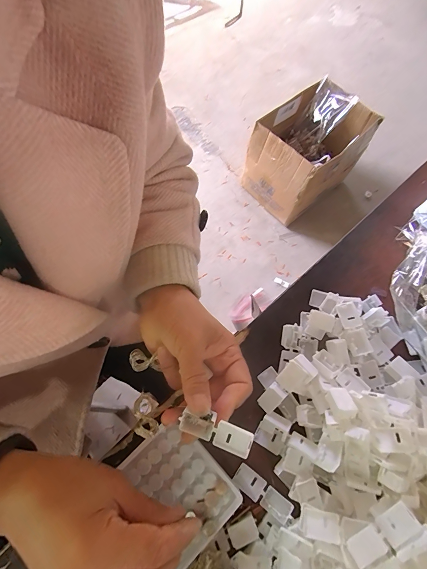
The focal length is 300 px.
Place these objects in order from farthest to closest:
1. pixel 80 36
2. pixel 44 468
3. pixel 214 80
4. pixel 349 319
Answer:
pixel 214 80, pixel 349 319, pixel 44 468, pixel 80 36

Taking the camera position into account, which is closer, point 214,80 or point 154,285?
point 154,285

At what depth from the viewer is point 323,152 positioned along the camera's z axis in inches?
49.13

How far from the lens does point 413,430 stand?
9.84 inches

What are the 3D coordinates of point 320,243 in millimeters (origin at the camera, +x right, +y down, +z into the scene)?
(424, -164, 1176)

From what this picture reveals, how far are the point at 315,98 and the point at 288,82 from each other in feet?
1.530

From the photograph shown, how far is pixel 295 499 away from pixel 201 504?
0.272ft

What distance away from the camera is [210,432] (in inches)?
8.87

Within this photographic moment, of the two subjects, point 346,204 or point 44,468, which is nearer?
point 44,468

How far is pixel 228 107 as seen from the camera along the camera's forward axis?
146.4 centimetres

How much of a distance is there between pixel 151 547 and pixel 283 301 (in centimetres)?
24.4

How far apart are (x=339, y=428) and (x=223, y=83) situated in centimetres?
170.2

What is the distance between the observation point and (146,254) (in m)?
0.298

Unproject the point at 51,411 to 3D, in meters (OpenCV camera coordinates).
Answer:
(-0.201, 0.158, 0.370)

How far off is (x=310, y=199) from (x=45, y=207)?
111.7 centimetres

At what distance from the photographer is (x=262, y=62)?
154.8 cm

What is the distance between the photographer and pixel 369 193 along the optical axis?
4.280ft

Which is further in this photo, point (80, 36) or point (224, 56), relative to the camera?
point (224, 56)

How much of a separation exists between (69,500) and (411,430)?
0.267 meters

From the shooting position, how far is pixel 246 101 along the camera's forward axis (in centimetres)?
145.1

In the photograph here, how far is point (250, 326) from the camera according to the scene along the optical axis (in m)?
0.331

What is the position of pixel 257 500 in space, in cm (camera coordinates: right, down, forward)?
(3.9, 19.4, 26.7)

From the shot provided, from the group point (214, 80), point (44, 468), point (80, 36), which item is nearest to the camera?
point (80, 36)
